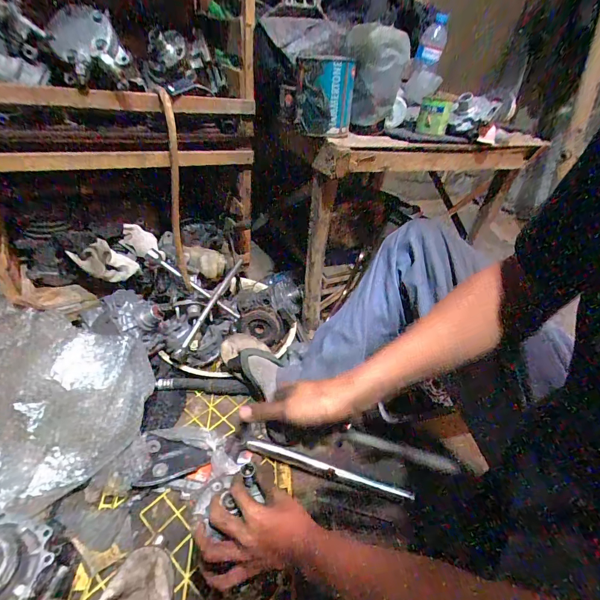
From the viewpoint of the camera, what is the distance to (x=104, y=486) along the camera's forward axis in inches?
23.08

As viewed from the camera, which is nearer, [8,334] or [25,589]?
[25,589]

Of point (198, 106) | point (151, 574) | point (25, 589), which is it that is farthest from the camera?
point (198, 106)

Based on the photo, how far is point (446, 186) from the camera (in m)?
0.841

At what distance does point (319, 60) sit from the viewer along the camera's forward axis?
0.580 metres

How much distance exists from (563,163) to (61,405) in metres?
1.639

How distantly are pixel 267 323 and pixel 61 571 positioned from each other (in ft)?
1.831

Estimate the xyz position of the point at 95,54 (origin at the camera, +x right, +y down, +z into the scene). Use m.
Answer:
(-0.361, -0.433, 0.601)

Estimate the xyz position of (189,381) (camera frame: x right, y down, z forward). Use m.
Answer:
(-0.244, 0.179, 0.753)

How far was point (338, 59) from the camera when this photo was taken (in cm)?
56.7

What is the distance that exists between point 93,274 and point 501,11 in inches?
47.97

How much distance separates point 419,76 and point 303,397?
0.897 m

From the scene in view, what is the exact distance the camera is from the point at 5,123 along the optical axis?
610 millimetres

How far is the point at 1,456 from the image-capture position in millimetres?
541

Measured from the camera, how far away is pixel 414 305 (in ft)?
2.016

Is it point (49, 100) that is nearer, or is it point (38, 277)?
point (49, 100)

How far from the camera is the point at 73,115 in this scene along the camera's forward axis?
64.7 cm

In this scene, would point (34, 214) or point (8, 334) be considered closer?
point (8, 334)

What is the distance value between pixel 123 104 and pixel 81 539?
0.757m

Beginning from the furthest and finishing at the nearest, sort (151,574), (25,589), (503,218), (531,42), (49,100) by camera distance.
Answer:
(503,218) → (531,42) → (49,100) → (151,574) → (25,589)

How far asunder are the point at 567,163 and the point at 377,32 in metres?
1.049

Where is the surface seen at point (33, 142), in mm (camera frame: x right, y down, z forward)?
(-512, -303, 657)

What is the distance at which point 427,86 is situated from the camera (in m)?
0.900
